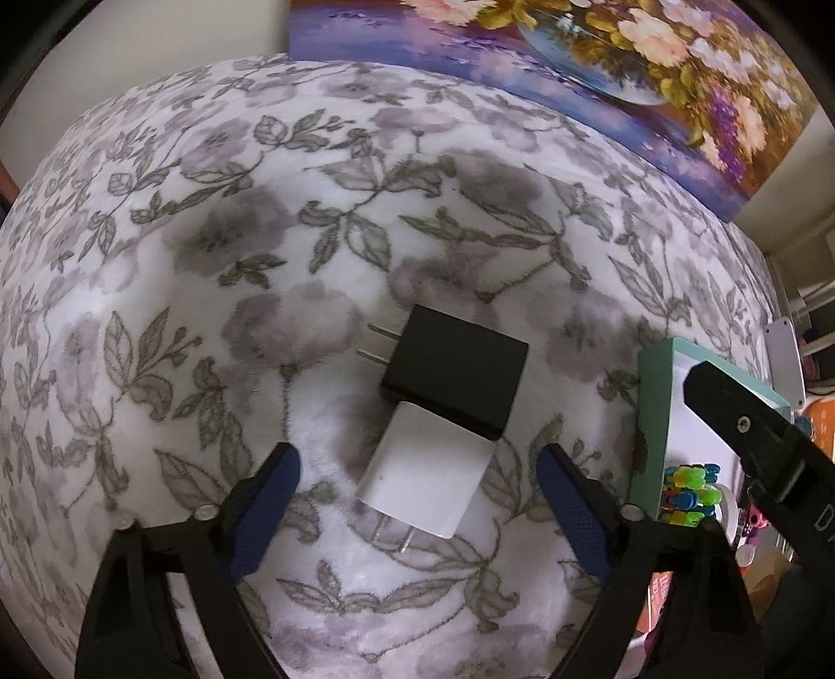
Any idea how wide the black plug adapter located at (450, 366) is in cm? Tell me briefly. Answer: Looks like 5 cm.
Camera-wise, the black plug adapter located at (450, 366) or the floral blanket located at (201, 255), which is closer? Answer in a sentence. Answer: The black plug adapter is closer.
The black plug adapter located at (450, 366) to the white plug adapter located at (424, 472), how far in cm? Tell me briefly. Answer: 4 cm
